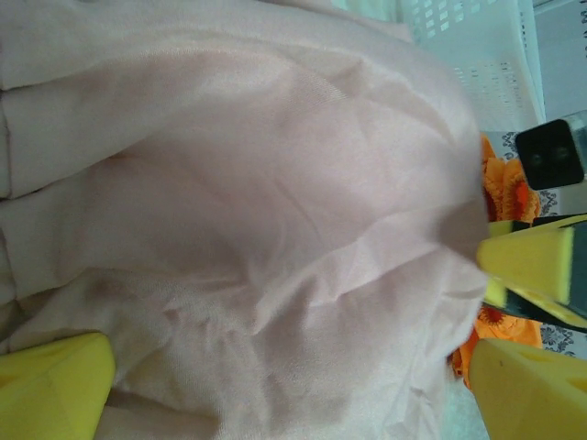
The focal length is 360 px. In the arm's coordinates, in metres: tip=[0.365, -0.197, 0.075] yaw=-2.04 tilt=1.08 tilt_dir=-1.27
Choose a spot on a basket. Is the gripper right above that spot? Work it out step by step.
Basket: at (486, 38)
Going straight down, the gripper lands at: (215, 345)
Error right in the image ≈ 0.232 m
Error up in the image ≈ 0.228 m
Image right, in the arm's axes = (cos(yaw), sin(yaw)) = (cos(-2.04), sin(-2.04)) = (-0.452, -0.892)
Image up, in the arm's axes = (-sin(yaw), cos(yaw)) = (0.892, -0.452)
Move = error right × image right + error up × image up = 0.232 × (-0.452, -0.892) + 0.228 × (0.892, -0.452) = (0.099, -0.310) m
Target = tip + move = (0.365, -0.197) + (0.099, -0.310) = (0.464, -0.507) m
Length of the move = √(0.099² + (-0.310)²) = 0.325 m
Lined up (within 0.02 m)? 0.325 ≥ 0.02, so no
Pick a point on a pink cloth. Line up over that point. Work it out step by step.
Pink cloth: at (255, 210)
Going straight down, the gripper lands at: (215, 345)
Error right in the image ≈ 0.016 m
Error up in the image ≈ 0.045 m
Image right, in the arm's axes = (cos(yaw), sin(yaw)) = (cos(-2.04), sin(-2.04)) = (-0.452, -0.892)
Image up, in the arm's axes = (-sin(yaw), cos(yaw)) = (0.892, -0.452)
Move = error right × image right + error up × image up = 0.016 × (-0.452, -0.892) + 0.045 × (0.892, -0.452) = (0.033, -0.035) m
Target = tip + move = (0.365, -0.197) + (0.033, -0.035) = (0.398, -0.232) m
Length of the move = √(0.033² + (-0.035)²) = 0.048 m
Lined up to begin with (within 0.02 m)? 0.048 ≥ 0.02, so no
